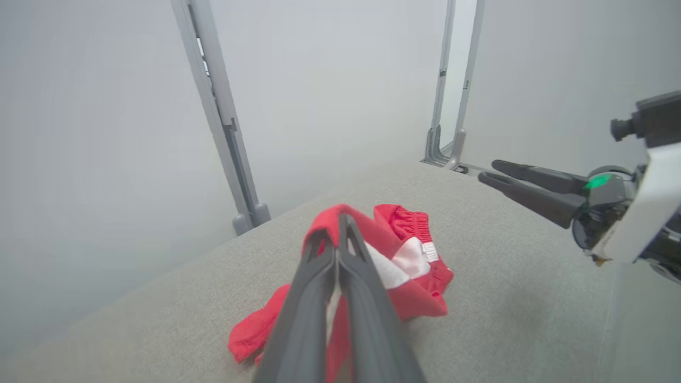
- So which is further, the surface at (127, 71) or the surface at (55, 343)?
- The surface at (127, 71)
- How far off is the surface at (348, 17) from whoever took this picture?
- 0.748 m
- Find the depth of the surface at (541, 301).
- 0.326 m
